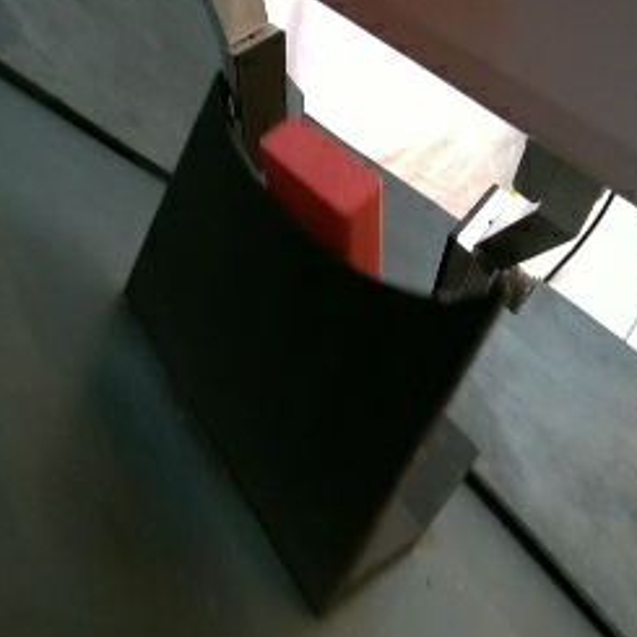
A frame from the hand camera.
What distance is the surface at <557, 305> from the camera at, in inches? 15.5in
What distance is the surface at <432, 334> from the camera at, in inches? 3.8in
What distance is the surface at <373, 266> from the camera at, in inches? 4.9in
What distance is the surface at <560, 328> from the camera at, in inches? 14.8in
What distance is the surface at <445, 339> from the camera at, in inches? 3.7in
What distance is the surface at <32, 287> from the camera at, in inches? 4.8in
